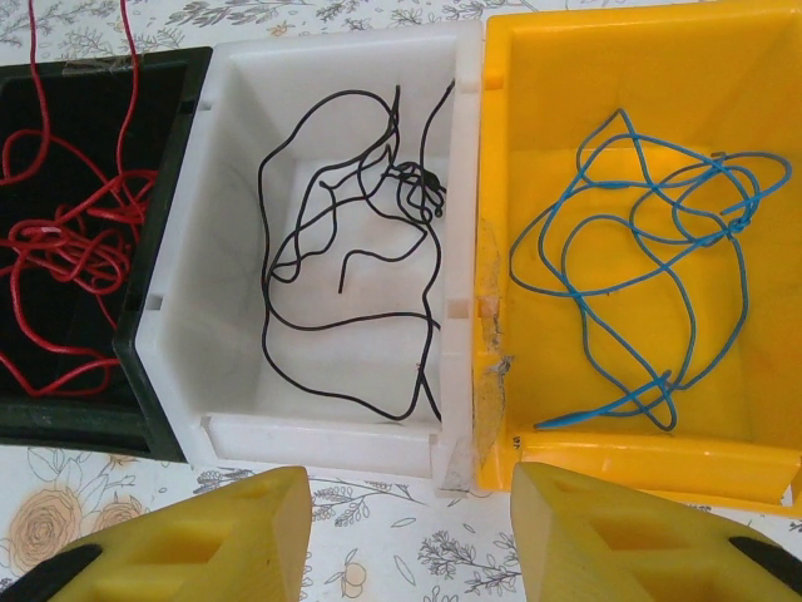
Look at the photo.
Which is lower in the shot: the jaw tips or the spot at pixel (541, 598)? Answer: The spot at pixel (541, 598).
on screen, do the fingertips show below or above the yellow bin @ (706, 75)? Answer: Below.
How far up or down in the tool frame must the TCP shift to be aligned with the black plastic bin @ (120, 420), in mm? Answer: 61 mm down.
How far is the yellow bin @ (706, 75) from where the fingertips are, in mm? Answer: 204 mm.
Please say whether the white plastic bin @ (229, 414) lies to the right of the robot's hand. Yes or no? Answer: No.
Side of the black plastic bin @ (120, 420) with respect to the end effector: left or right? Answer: Left.
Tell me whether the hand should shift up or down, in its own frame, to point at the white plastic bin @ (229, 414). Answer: Down.
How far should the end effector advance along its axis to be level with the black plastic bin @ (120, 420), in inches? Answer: 3.8 in.
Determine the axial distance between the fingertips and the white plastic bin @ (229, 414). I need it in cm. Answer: 8.9 cm.
